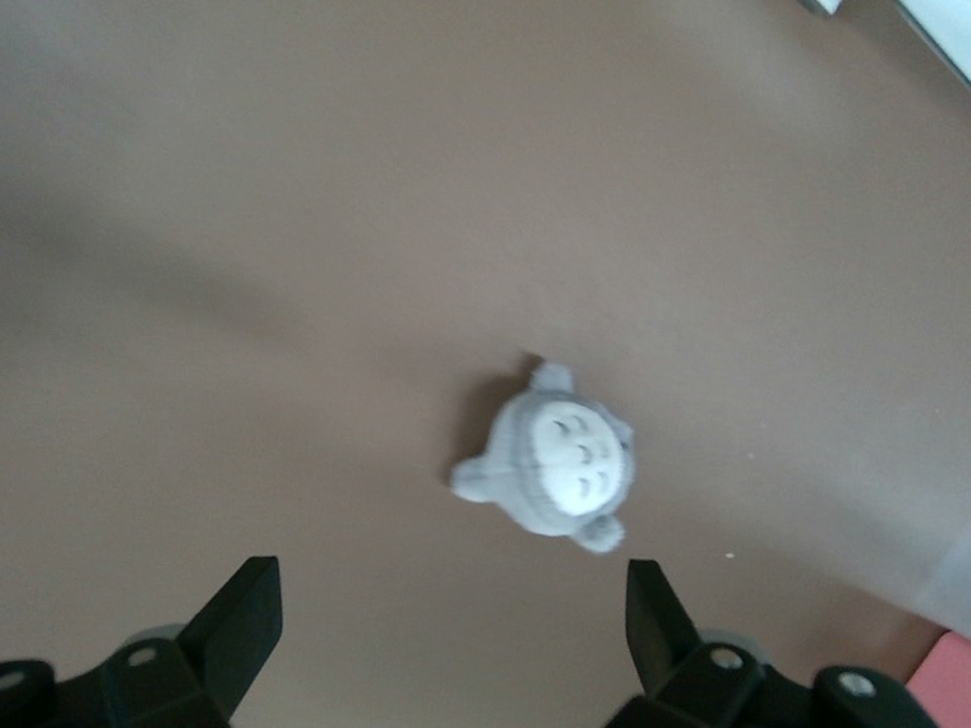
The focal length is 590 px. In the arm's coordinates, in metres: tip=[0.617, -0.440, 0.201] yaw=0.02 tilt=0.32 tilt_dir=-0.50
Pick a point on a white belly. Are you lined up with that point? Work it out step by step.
White belly: at (554, 463)
Where the gripper would land: (380, 397)
Gap right in the image ≈ 0.085 m
Gap up in the image ≈ -0.026 m
Image right, in the arm's axes = (cos(yaw), sin(yaw)) = (cos(0.02), sin(0.02)) = (1.000, 0.020)
Image up, in the arm's axes = (-sin(yaw), cos(yaw)) = (-0.020, 1.000)
Move = gap right · image right + gap up · image up = 0.085 · (1.000, 0.020) + (-0.026) · (-0.020, 1.000) = (0.086, -0.024) m
Target = tip + move = (0.617, -0.440) + (0.086, -0.024) = (0.703, -0.464) m
Distance to move = √(0.086² + (-0.024)²) = 0.089 m
Lined up (within 0.02 m)? 0.089 ≥ 0.02, so no
